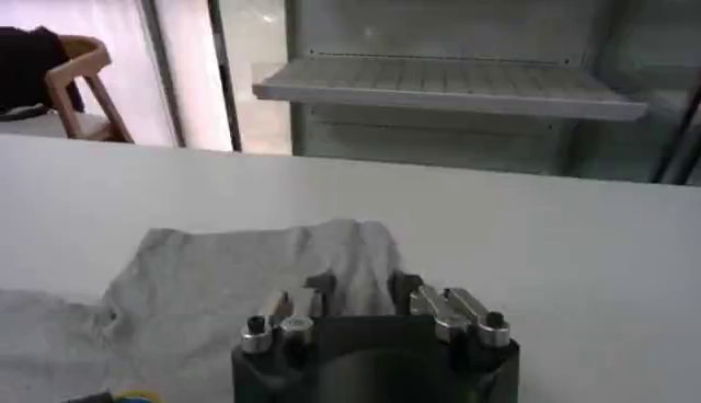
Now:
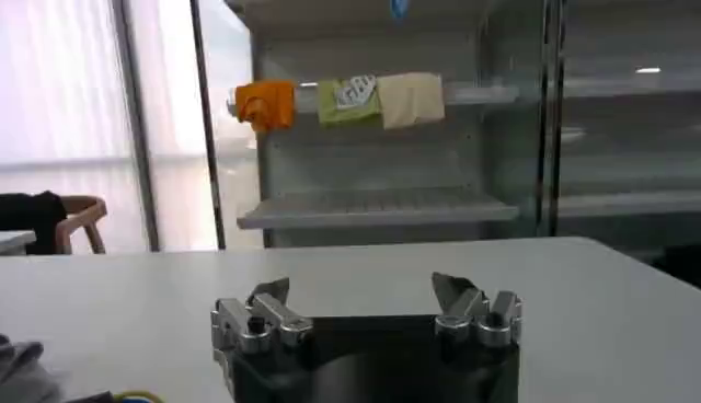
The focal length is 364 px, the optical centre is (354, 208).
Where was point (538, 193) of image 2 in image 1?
[697, 85]
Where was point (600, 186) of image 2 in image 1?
out of view
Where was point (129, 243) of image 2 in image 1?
[146, 100]
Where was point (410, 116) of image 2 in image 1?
out of view
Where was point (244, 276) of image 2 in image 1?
[218, 220]
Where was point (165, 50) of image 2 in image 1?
out of view
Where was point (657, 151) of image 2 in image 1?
out of view
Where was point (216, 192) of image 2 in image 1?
[221, 45]
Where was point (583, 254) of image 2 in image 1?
out of view
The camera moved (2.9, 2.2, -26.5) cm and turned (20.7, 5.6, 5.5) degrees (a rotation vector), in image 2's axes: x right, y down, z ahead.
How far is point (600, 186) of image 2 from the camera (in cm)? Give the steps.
In image 1: out of view, so can't triangulate
Depth ≈ 141.4 cm
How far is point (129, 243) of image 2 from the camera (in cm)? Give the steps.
In image 1: (146, 100)
Lens distortion: small
With the camera's turn undone = (146, 100) rotated by (-20.7, -5.6, -5.5) degrees = (100, 255)
Disparity in x = 100 − 129 = -29 px
Pixels from centre = 100 − 354 = -254 px
Depth = (focal length × move right − pixels from centre × move ahead) ÷ disparity = (364 × 2.9 − (-254) × (-26.5)) ÷ (-29) = (1055.6 − 6731) ÷ (-29) = -5675.4 ÷ (-29) = 195.7 cm
